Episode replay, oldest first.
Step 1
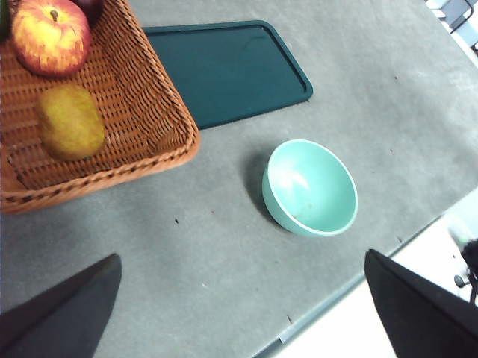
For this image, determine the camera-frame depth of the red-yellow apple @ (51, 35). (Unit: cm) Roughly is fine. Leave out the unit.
31
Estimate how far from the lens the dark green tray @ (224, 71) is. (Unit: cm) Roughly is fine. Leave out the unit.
49
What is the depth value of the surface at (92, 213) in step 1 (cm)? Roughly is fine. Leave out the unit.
33
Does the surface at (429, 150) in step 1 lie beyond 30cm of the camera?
yep
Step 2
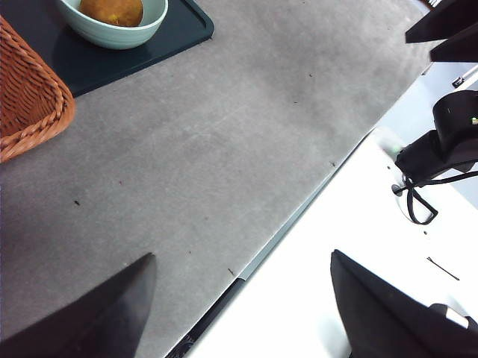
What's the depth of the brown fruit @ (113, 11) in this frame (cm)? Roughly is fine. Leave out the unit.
37
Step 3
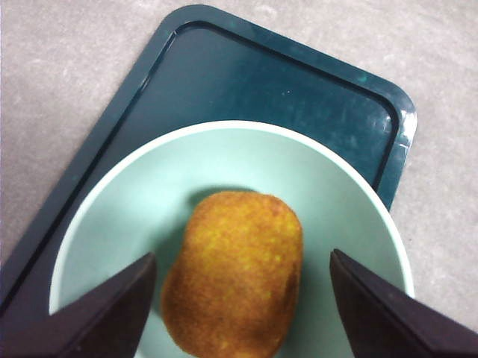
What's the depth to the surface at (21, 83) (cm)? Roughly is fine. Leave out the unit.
20
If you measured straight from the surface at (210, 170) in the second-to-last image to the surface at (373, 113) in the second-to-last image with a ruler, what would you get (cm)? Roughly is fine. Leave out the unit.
32
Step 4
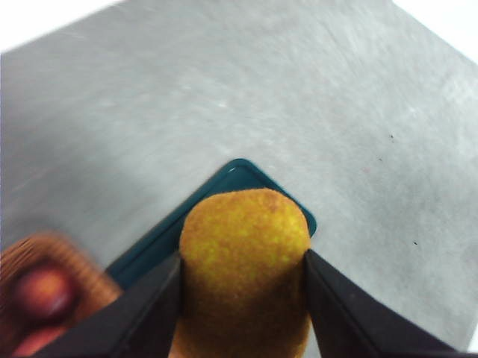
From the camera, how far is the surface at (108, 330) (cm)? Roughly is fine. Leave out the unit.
8
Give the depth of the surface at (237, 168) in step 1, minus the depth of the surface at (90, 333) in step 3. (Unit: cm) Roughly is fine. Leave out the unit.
35
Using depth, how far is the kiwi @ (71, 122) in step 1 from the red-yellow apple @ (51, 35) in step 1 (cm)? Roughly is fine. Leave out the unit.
9
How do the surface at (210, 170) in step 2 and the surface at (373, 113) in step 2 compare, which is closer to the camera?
surface at (210, 170) in step 2
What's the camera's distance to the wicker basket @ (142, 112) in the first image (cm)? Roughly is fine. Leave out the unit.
38
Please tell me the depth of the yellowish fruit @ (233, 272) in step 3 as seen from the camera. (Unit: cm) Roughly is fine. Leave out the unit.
13
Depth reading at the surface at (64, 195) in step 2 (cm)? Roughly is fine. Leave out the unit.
31
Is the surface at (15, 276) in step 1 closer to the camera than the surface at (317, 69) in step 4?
yep
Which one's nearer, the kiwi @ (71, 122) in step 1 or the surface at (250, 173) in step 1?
kiwi @ (71, 122) in step 1
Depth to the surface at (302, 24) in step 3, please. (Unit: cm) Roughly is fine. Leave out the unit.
23
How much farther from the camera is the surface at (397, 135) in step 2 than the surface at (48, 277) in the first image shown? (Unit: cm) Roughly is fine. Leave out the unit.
27
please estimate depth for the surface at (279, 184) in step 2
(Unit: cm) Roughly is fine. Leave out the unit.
41
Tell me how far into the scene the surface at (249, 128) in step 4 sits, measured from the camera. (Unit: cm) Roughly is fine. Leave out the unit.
57
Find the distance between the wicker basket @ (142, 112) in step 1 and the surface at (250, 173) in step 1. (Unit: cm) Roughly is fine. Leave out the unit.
15
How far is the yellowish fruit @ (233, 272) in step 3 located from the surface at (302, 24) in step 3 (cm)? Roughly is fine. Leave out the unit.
18
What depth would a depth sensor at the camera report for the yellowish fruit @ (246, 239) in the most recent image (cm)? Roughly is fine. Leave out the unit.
11
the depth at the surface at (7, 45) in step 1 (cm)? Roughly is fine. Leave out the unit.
36
